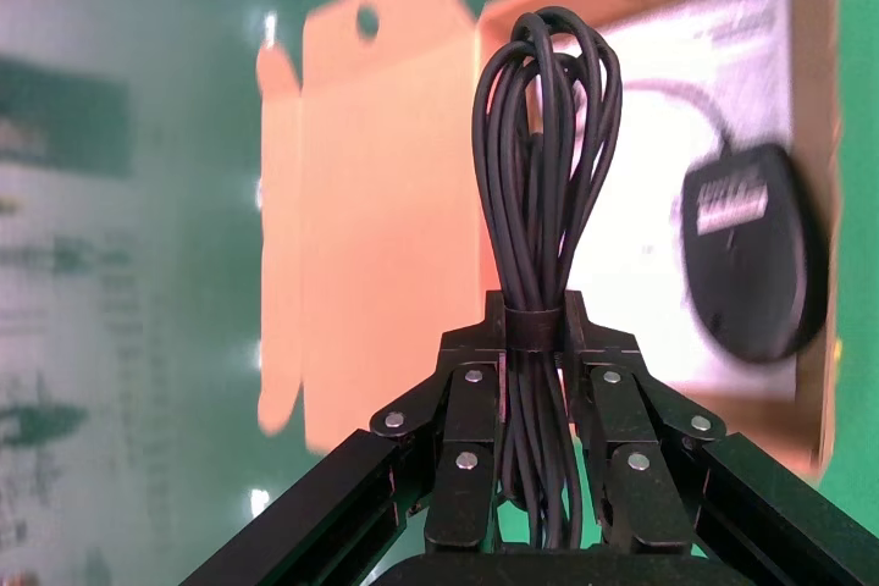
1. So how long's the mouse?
3.9 inches
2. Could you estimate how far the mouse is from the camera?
9.5 inches
